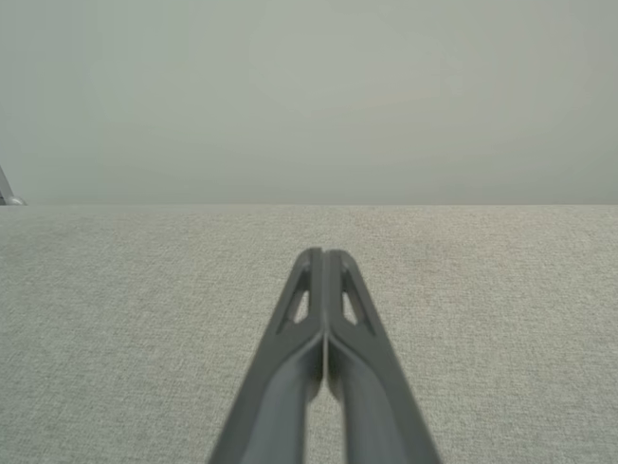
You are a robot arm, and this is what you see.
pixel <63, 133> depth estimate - 75.5 cm
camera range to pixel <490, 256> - 36.8 cm
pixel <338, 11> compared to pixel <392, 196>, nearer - pixel <338, 11>
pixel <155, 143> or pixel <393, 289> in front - pixel <393, 289>
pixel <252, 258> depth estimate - 38.5 cm
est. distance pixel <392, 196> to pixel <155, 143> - 37.4 cm
